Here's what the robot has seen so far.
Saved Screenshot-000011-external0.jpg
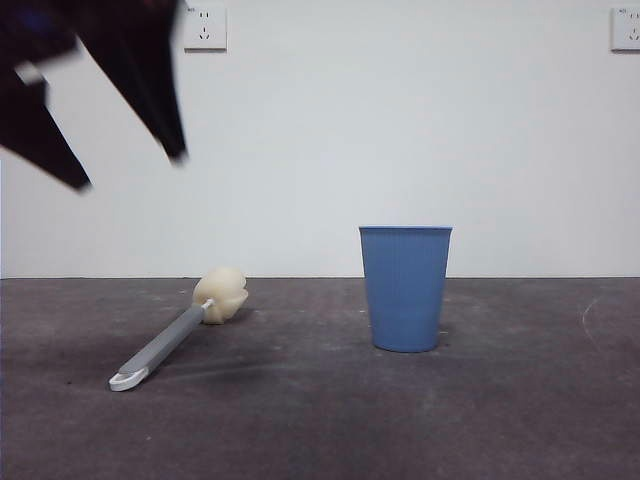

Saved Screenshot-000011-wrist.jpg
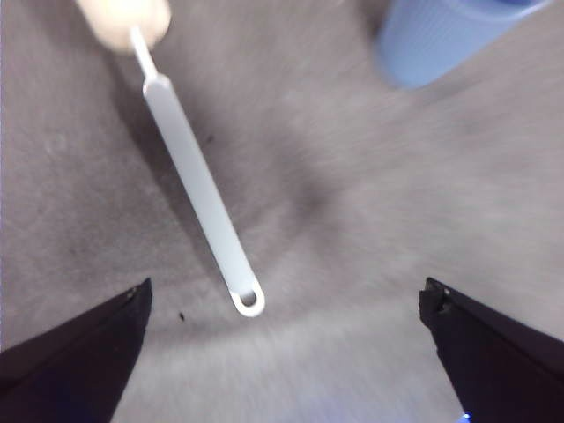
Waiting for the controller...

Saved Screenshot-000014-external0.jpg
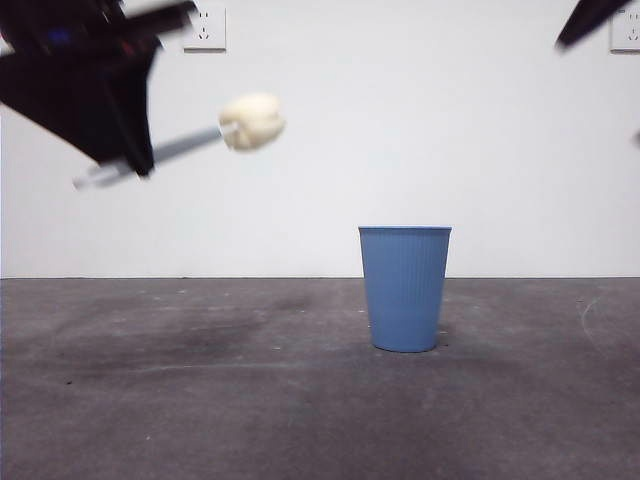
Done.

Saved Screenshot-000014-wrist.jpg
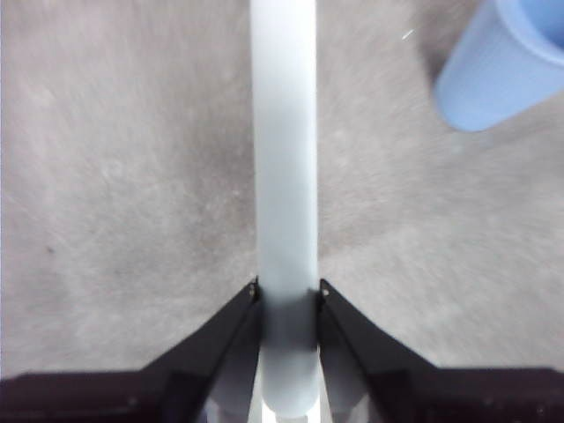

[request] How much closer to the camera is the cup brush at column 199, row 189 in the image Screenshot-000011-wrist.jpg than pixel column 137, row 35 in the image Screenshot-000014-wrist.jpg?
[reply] 2.0 in
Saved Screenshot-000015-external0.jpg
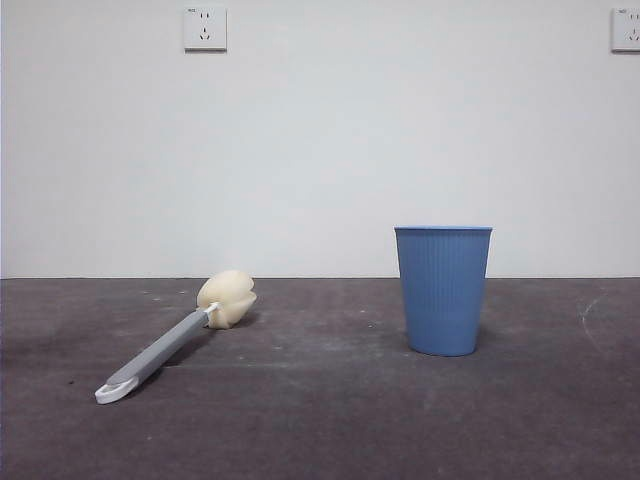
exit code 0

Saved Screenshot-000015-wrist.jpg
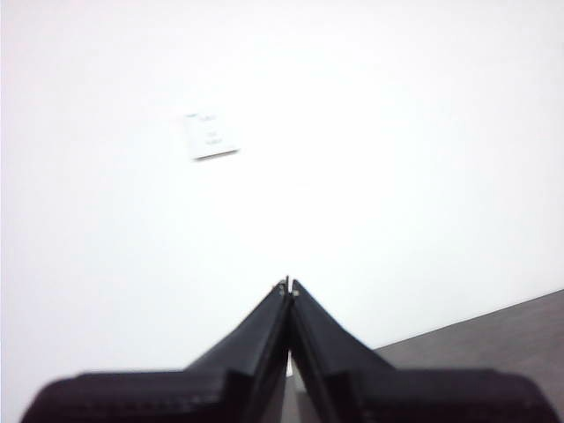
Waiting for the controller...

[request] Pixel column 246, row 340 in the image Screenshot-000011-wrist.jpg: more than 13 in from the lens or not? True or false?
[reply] False
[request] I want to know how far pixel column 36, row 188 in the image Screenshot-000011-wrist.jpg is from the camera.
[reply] 10.2 in
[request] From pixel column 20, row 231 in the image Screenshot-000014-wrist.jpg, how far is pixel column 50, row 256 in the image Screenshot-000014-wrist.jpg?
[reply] 1.1 in
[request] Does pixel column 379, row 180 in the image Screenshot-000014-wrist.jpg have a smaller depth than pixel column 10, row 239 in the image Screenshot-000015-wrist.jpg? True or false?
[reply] True
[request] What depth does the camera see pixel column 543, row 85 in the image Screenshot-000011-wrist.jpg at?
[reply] 13.8 in
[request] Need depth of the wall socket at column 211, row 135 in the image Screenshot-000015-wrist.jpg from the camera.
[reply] 29.8 in
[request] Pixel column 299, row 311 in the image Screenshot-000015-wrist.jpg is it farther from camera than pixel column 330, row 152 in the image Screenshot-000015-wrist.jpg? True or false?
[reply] False
